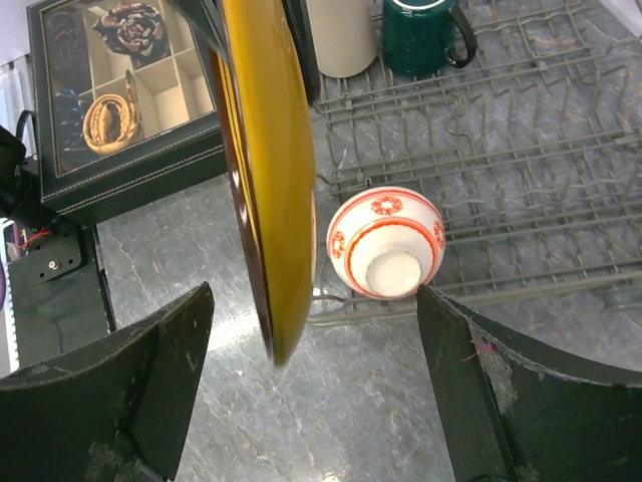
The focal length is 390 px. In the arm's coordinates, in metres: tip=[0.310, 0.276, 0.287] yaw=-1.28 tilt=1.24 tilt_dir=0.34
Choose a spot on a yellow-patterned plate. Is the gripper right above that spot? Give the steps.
Yellow-patterned plate: pixel (266, 125)
Where the gripper would land: (314, 296)
Offset right in the picture ≈ 0.005 m (measured in the arm's xy plane; from this camera angle, the point appears left of the landing spot)
Offset up in the picture ≈ 0.010 m
Picture right, in the arm's axes = (cos(yaw), sin(yaw)) = (cos(-1.28), sin(-1.28)) = (0.287, -0.958)
Picture up, in the arm's axes = (-sin(yaw), cos(yaw)) = (0.958, 0.287)
Move = offset right * picture right + offset up * picture up = 0.005 * (0.287, -0.958) + 0.010 * (0.958, 0.287) = (0.011, -0.002) m
Target = tip + move = (0.310, 0.276) + (0.011, -0.002) = (0.321, 0.274) m
Distance to move = sqrt(0.011^2 + (-0.002)^2) = 0.011 m
Lined up (within 0.02 m)? 0.011 < 0.02, so yes
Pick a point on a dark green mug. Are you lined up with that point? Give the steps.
Dark green mug: pixel (417, 27)
Where the gripper would land: (314, 296)
Offset right in the picture ≈ 0.086 m
Offset up in the picture ≈ 0.335 m
Picture right, in the arm's axes = (cos(yaw), sin(yaw)) = (cos(-1.28), sin(-1.28)) = (0.287, -0.958)
Picture up, in the arm's axes = (-sin(yaw), cos(yaw)) = (0.958, 0.287)
Move = offset right * picture right + offset up * picture up = 0.086 * (0.287, -0.958) + 0.335 * (0.958, 0.287) = (0.346, 0.014) m
Target = tip + move = (0.310, 0.276) + (0.346, 0.014) = (0.656, 0.290) m
Distance to move = sqrt(0.346^2 + 0.014^2) = 0.346 m
Lined up (within 0.02 m)? 0.346 >= 0.02, so no
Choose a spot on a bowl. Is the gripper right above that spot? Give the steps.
Bowl: pixel (386, 235)
Where the gripper would land: (314, 296)
Offset right in the picture ≈ 0.035 m
Offset up in the picture ≈ 0.091 m
Picture right, in the arm's axes = (cos(yaw), sin(yaw)) = (cos(-1.28), sin(-1.28)) = (0.287, -0.958)
Picture up, in the arm's axes = (-sin(yaw), cos(yaw)) = (0.958, 0.287)
Move = offset right * picture right + offset up * picture up = 0.035 * (0.287, -0.958) + 0.091 * (0.958, 0.287) = (0.097, -0.007) m
Target = tip + move = (0.310, 0.276) + (0.097, -0.007) = (0.407, 0.269) m
Distance to move = sqrt(0.097^2 + (-0.007)^2) = 0.097 m
Lined up (within 0.02 m)? 0.097 >= 0.02, so no
